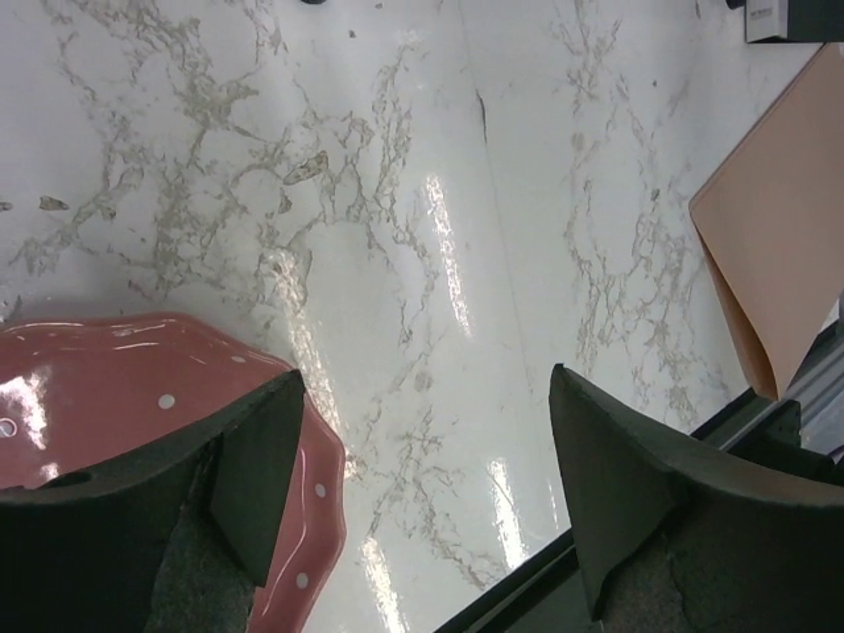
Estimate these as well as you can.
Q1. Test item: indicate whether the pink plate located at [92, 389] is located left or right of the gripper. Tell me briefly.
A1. The pink plate? left.

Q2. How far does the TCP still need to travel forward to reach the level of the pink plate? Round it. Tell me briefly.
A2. About 3 cm.

